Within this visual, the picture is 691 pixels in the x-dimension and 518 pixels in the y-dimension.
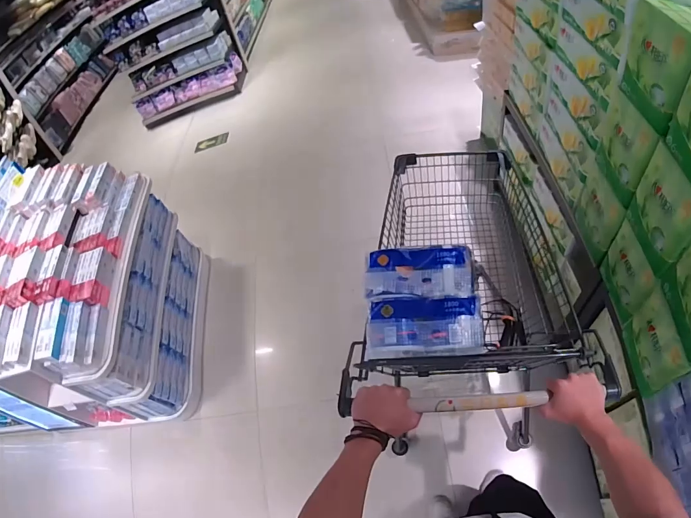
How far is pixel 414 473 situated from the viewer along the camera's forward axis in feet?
4.575

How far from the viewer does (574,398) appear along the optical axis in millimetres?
534

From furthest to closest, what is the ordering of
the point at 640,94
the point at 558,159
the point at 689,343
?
the point at 558,159 > the point at 640,94 > the point at 689,343

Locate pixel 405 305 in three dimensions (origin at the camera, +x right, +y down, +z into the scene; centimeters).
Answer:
(11.1, 8.5, 73.0)

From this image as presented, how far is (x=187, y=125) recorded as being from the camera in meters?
3.118

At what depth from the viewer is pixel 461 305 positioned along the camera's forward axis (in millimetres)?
694

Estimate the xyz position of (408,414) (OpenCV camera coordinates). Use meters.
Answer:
(0.100, 0.255, 0.618)

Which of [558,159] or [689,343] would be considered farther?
[558,159]

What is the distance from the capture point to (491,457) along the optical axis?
1328 millimetres

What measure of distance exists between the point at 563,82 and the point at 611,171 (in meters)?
0.357

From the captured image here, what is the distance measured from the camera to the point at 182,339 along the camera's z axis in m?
1.740

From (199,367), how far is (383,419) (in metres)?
1.483

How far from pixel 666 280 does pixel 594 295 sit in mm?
403

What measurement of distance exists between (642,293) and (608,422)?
0.461 m

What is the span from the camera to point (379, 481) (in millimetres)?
1483

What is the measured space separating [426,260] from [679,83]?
63.2 centimetres

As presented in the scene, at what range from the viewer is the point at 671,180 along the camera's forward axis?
596 mm

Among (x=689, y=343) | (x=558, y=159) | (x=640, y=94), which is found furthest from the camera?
(x=558, y=159)

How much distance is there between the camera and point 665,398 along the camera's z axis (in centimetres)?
68.0

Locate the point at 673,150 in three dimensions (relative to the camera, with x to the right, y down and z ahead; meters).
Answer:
(0.621, -0.250, 0.571)

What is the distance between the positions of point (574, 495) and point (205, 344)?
186.5cm

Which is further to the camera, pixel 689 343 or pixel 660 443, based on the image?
pixel 660 443

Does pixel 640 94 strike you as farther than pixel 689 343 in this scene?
Yes
